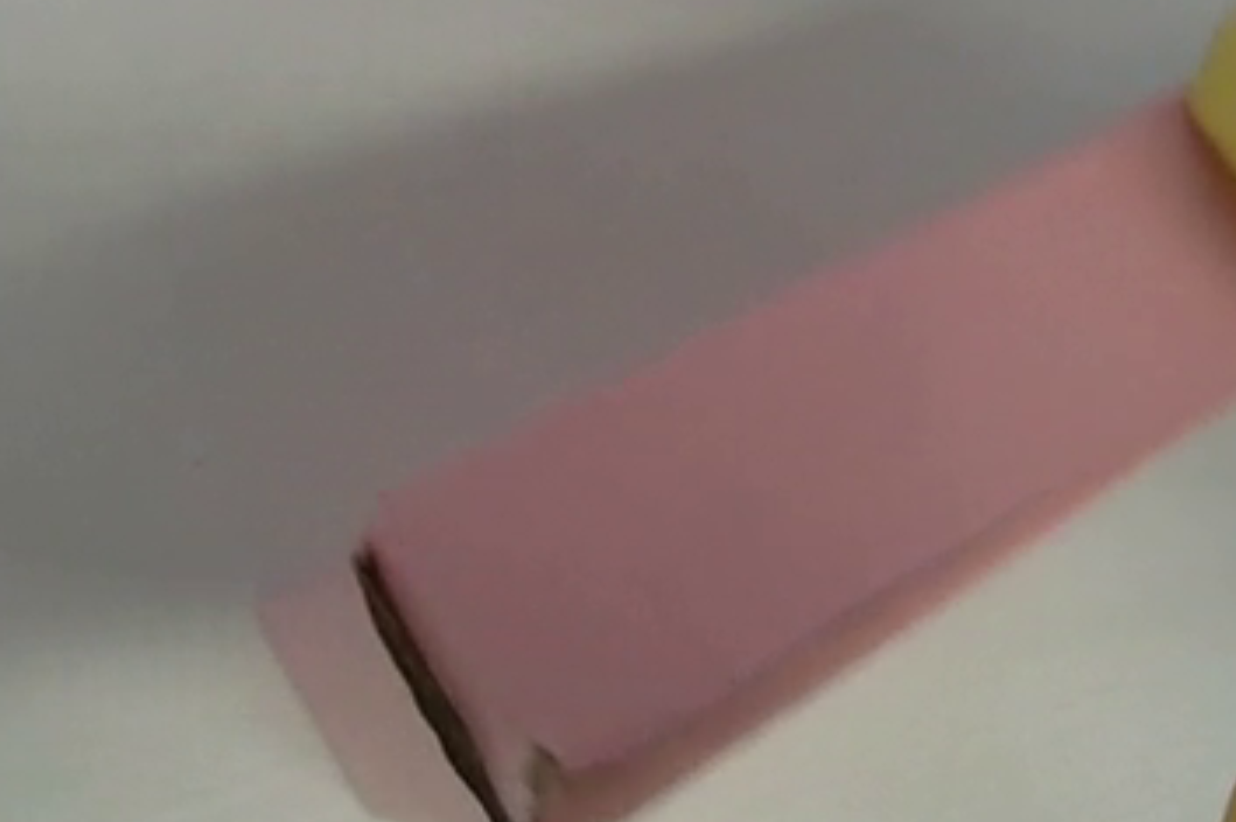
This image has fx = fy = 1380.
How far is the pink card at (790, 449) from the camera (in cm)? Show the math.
Real size ~ 3.8 cm
Opposite edges: (711, 334), (905, 616)
Apparent size = sqrt((905 - 711)**2 + (616 - 334)**2) = 342 px
Depth = focal length * real size / apparent size = 1380 * 3.8 / 342 = 15.3 cm
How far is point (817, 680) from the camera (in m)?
0.148
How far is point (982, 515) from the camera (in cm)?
15.6
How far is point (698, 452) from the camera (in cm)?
15.2
